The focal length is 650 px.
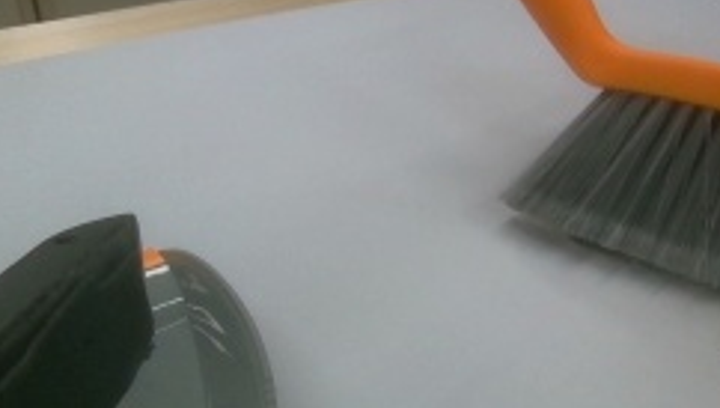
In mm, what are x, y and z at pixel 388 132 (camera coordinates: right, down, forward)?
(14, -36, 327)

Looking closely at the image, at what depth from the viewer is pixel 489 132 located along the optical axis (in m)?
0.335

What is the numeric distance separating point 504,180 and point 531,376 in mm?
113

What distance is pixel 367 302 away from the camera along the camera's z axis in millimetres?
233

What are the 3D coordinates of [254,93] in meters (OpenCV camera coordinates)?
(-0.057, -0.059, 0.349)

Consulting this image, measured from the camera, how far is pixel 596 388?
20.9 centimetres

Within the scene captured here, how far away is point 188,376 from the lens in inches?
7.89

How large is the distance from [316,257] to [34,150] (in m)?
0.145

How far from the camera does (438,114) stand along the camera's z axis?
0.346 metres

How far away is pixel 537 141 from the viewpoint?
33.1 centimetres

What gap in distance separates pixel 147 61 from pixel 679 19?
400 mm

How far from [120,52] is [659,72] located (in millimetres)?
289

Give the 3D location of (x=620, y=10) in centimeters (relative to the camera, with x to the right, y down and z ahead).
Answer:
(20.6, -15.3, 50.5)

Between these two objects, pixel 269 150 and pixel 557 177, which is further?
pixel 269 150

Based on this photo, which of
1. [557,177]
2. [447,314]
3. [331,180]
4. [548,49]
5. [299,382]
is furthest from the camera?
[548,49]

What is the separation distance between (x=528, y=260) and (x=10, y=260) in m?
0.196

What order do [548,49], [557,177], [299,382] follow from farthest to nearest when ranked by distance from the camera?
[548,49] → [557,177] → [299,382]

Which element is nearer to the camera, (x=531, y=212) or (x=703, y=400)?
(x=703, y=400)

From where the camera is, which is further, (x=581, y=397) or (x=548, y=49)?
(x=548, y=49)

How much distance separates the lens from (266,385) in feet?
0.546

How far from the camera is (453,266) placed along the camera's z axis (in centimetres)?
25.1

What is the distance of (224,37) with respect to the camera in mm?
402
